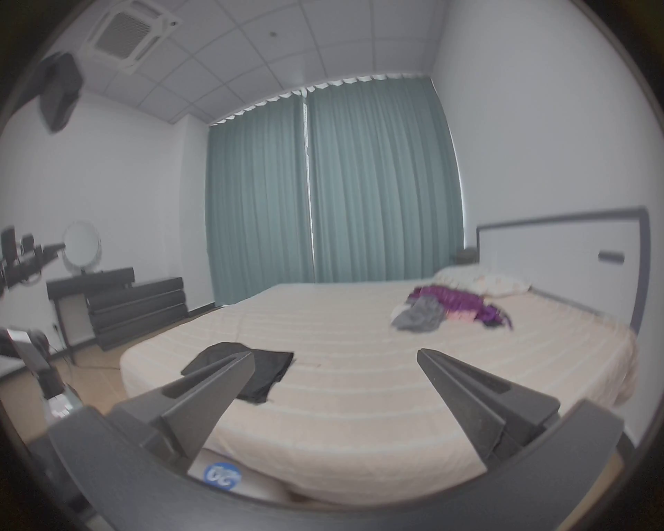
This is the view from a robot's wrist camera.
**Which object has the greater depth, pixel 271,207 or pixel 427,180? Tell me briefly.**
Pixel 271,207.

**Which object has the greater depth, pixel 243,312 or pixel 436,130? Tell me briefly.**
Pixel 436,130.

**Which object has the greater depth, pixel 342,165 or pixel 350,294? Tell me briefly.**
Pixel 342,165.

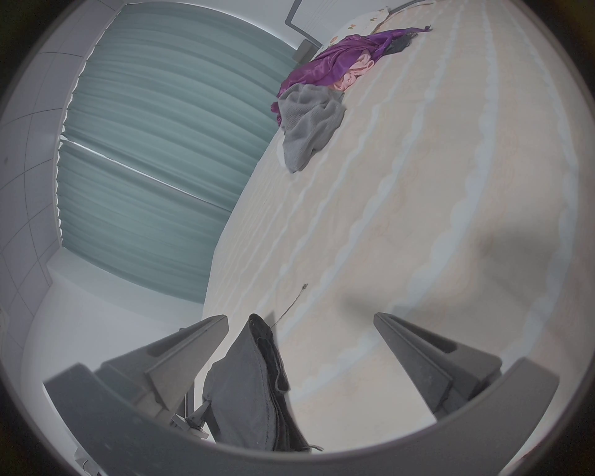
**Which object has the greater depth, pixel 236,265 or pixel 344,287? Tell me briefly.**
Pixel 236,265.

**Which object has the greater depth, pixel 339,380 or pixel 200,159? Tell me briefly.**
Pixel 200,159.

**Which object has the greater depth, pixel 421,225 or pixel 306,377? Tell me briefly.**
Pixel 306,377.

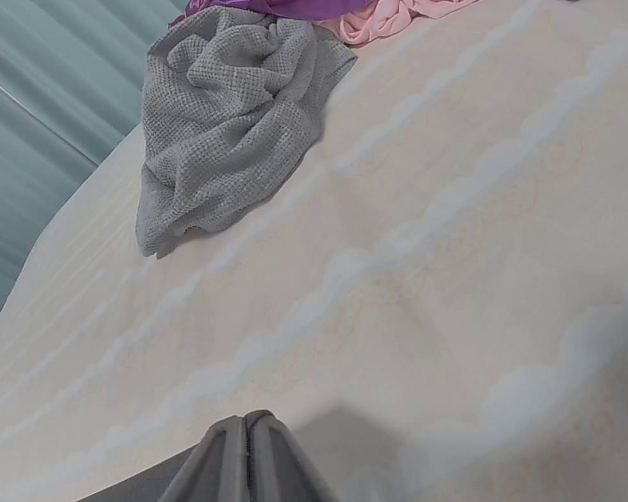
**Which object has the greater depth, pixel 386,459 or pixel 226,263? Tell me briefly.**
Pixel 226,263.

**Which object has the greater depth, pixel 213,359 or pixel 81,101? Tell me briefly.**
Pixel 81,101.

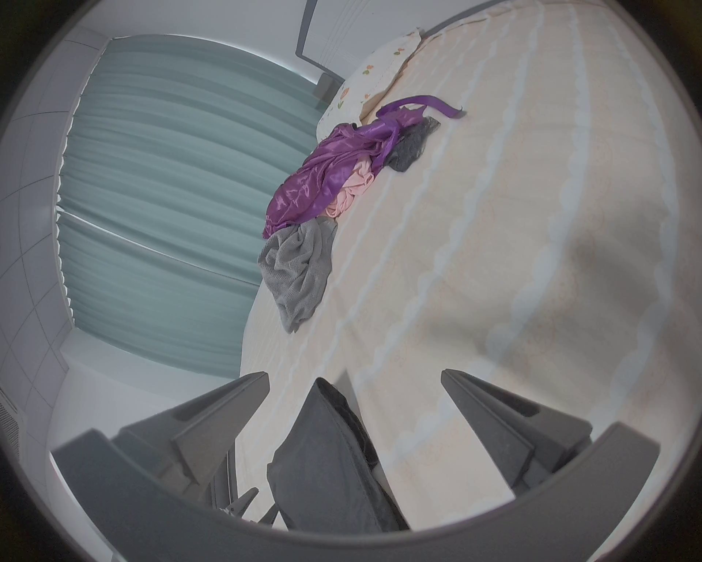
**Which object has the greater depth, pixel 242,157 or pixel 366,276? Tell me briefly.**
Pixel 242,157.

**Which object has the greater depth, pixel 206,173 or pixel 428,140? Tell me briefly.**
Pixel 206,173.

